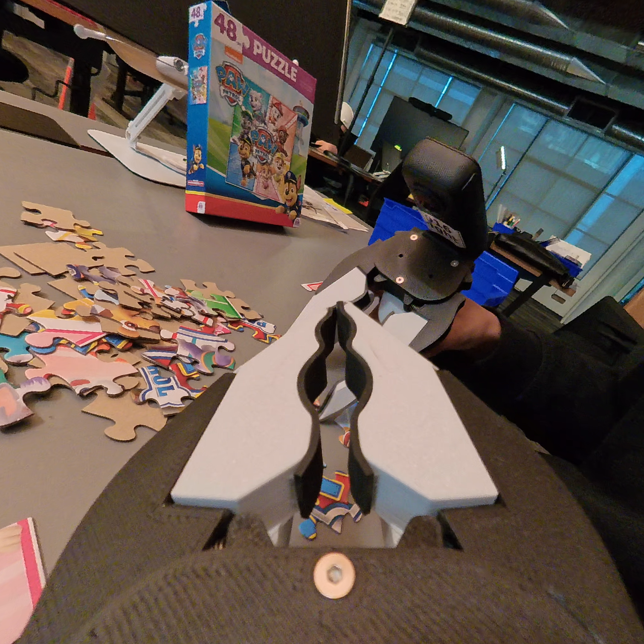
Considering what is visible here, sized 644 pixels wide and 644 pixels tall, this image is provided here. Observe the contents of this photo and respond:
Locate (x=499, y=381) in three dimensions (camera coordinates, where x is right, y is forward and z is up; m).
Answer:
(0.183, 0.339, -0.062)

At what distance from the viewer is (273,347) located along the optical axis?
10.7cm

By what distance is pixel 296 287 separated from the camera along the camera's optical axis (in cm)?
41.5

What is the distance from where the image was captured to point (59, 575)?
5.4 centimetres

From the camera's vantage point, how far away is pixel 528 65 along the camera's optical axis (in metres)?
4.657

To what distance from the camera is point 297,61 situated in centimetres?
56.2

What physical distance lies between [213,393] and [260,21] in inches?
23.53

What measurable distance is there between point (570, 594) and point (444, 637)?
0.023m

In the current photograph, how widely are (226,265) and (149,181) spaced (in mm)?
211

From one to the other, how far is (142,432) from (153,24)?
45.1 centimetres

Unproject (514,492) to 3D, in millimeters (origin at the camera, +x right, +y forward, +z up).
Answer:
(37, 62, -33)

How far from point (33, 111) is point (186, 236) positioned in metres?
0.336

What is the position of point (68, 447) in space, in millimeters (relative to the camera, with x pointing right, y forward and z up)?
(-112, 156, -57)

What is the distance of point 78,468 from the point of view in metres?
0.151

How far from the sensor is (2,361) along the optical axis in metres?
0.176

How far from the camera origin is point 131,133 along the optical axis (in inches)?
21.24

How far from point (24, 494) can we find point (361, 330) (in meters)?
0.144

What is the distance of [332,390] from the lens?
9.22 inches
